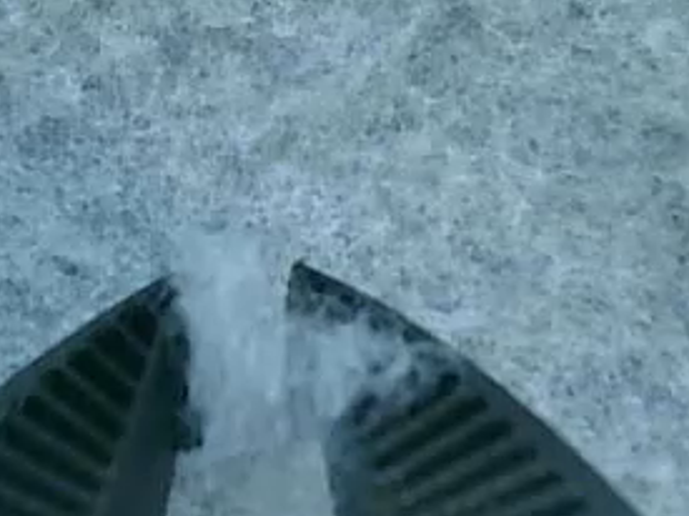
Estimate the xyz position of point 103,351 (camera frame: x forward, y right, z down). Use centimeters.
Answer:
(11.5, -2.4, 0.9)

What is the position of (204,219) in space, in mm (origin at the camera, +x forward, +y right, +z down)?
(136, -17, -5)

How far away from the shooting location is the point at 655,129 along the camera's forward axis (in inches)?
5.36

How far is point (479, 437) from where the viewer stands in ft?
0.335

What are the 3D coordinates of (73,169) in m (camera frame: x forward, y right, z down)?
(0.136, -0.033, -0.011)

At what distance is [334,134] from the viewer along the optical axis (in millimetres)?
136

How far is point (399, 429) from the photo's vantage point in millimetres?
105

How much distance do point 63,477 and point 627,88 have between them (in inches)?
3.12

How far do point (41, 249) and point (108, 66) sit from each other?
2.4 centimetres

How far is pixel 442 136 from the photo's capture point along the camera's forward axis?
136 mm

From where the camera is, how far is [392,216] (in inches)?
5.36

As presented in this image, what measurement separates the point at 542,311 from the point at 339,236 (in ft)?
0.083

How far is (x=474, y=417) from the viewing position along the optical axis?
0.342 ft

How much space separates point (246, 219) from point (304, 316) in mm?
20

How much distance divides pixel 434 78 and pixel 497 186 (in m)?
0.015

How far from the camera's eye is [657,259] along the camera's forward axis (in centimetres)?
13.6

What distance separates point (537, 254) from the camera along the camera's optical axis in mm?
136
